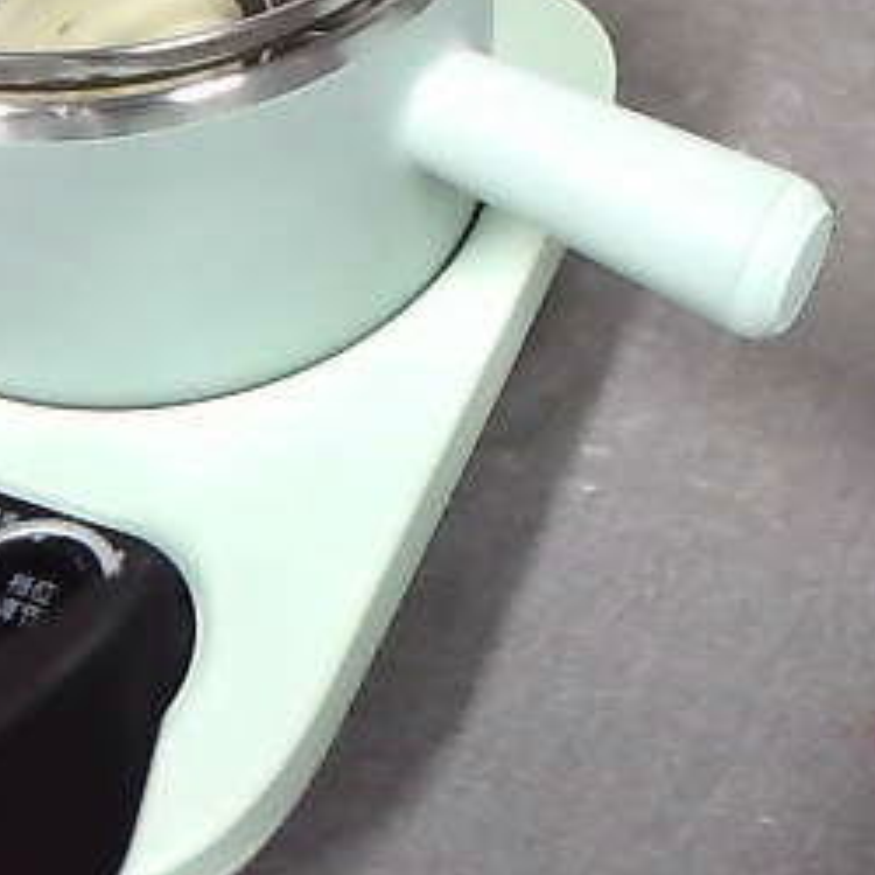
Question: Is it false that the handle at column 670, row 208 sits left of the photo's centre?
Answer: yes

Question: The handle would end up on which side, left or right, if the picture were turned through 180°?
Answer: left

